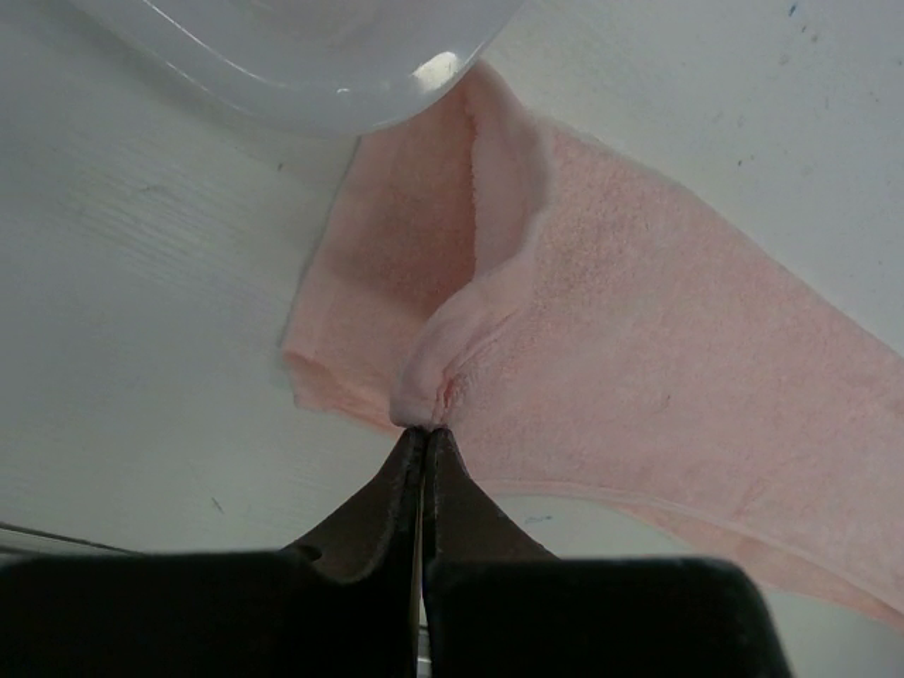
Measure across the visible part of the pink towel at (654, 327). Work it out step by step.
Physical size ≈ 16.4 cm
Edges: (580, 496), (708, 208)
Size in the image = √((708 - 580)² + (496 - 208)²) = 315 px
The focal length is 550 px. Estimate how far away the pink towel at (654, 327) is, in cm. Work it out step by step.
Depth = focal length × physical size / size in the image = 550 × 16.4 / 315 = 28.6 cm
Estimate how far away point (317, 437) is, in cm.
24.9
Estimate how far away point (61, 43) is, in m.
0.173
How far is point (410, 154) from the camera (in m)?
0.214
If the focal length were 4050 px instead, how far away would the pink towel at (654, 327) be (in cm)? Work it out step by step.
Depth = focal length × physical size / size in the image = 4050 × 16.4 / 315 = 210.9 cm
